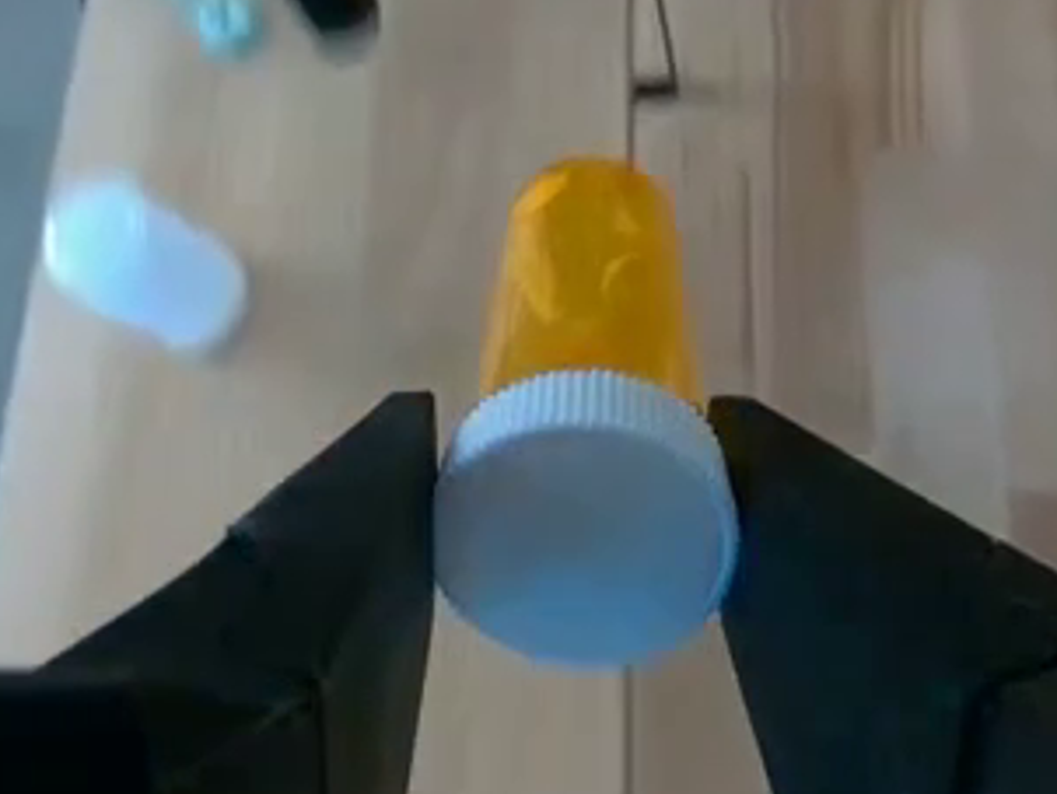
Which way do you tap the white bottle at pixel column 141, row 264, left or right in this view, to open the gap between it and the yellow bottle at pixel column 586, row 505? left
Seen through the back of a slide of this image, which side holds the white bottle at pixel column 141, row 264, left or right? right
If a point cloud filter discards everything nearer than a cutoff distance, which of the yellow bottle at pixel column 586, row 505 or the white bottle at pixel column 141, row 264 could survive while the other is cut? the white bottle
Sweeping a ruler's edge top-to-bottom across the picture, which object does it meet first, the white bottle at pixel column 141, row 264 or the yellow bottle at pixel column 586, row 505? the white bottle
